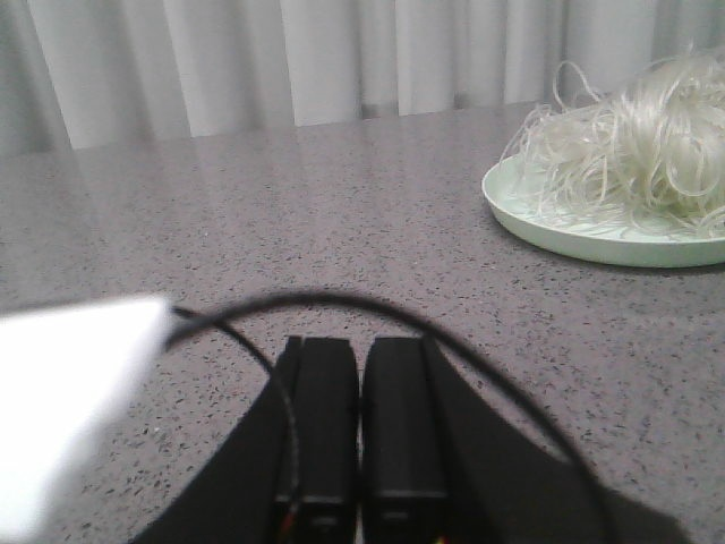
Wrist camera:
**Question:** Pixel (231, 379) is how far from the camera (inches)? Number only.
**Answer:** 9.9

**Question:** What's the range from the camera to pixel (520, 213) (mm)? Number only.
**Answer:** 371

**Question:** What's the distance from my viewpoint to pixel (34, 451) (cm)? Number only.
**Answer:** 10.3

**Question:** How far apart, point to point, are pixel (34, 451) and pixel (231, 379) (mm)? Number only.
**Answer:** 151

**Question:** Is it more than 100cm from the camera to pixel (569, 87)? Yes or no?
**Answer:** No.

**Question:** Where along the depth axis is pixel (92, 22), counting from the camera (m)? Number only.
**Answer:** 0.669

